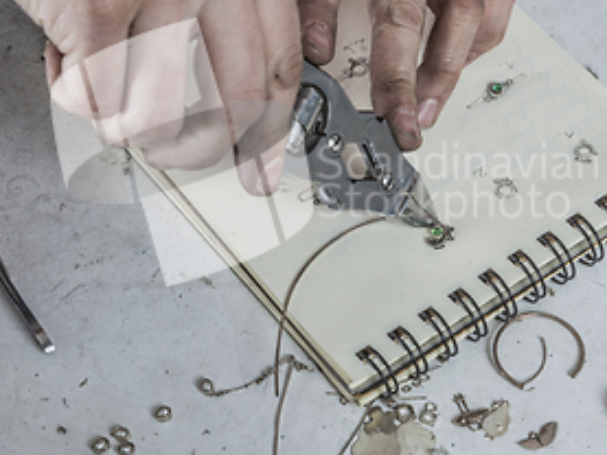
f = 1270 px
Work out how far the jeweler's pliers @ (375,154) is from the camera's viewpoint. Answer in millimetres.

436 mm.

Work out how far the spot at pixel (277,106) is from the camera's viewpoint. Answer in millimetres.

407 mm.

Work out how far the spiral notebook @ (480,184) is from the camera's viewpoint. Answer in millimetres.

450 mm.

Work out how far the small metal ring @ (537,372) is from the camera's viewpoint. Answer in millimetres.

418 mm.

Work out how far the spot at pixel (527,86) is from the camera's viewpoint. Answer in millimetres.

474 mm.

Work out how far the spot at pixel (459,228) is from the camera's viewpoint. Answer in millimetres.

440 mm.

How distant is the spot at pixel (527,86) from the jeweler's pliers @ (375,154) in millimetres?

74 mm.

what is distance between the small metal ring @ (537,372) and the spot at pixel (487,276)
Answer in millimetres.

36 mm.

